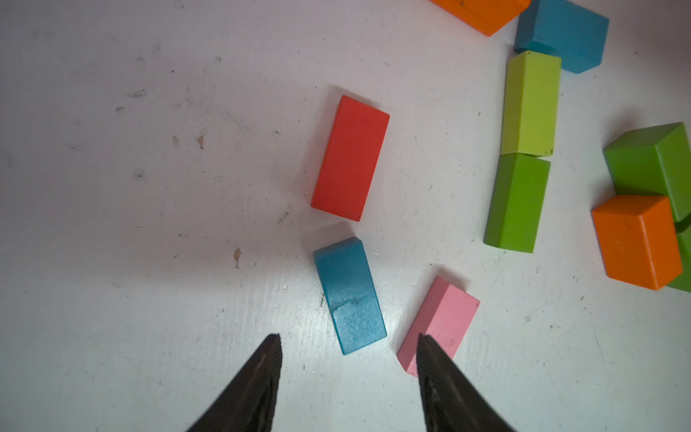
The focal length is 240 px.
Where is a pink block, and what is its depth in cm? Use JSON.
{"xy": [447, 311], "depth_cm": 15.6}
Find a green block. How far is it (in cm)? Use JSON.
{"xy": [522, 171], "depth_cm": 16.0}
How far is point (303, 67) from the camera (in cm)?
13.9
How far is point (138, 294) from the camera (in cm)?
13.0
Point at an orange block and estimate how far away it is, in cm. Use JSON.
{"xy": [632, 227], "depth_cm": 17.2}
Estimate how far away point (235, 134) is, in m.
0.134
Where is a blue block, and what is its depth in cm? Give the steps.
Pixel: (339, 260)
Edges: (335, 243), (366, 345)
Apparent size = sqrt((366 - 335)^2 + (345 - 243)^2) = 107 px
Real size: about 6.1 cm
Distance = focal length * real size / apparent size = 240 * 6.1 / 107 = 13.7 cm
